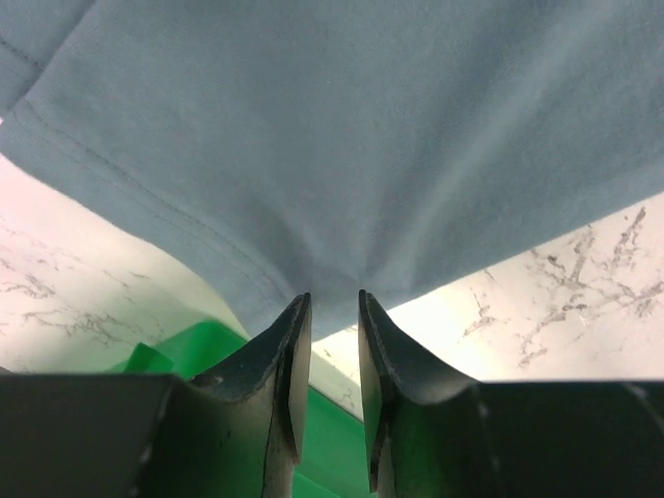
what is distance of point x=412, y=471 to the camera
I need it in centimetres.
6.2 cm
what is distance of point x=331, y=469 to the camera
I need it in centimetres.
19.8 cm
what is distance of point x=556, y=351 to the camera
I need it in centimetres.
17.6 cm
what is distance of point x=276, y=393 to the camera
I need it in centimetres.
8.0 cm
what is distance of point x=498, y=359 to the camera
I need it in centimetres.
18.5 cm
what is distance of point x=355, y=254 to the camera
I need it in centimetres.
15.0 cm
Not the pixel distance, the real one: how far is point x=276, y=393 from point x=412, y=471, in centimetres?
3.1 cm
